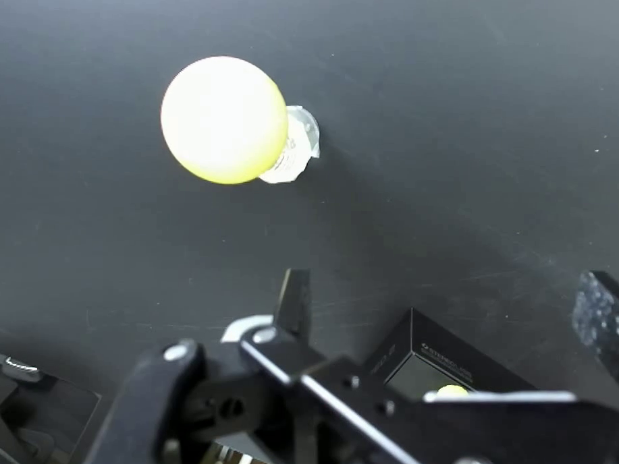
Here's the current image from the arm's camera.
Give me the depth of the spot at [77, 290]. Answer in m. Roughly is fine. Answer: Roughly 0.56 m from the viewpoint.
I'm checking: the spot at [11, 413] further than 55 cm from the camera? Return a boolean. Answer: true
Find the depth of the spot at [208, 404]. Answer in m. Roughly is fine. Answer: It's about 0.11 m away.
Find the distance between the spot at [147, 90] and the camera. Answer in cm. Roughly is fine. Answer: About 46 cm.
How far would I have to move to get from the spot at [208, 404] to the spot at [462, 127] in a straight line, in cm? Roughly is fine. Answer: I get 36 cm.
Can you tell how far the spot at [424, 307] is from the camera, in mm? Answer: Maybe 486 mm.
